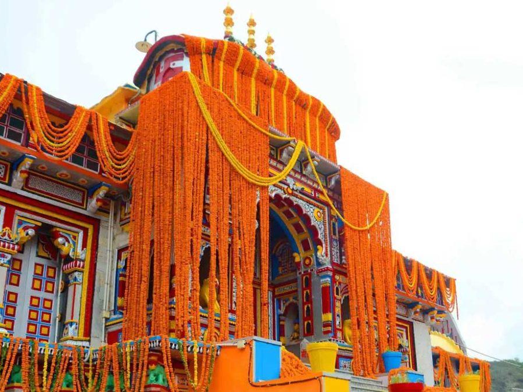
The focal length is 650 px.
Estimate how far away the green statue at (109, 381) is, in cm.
996.9
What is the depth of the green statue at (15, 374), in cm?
938.3
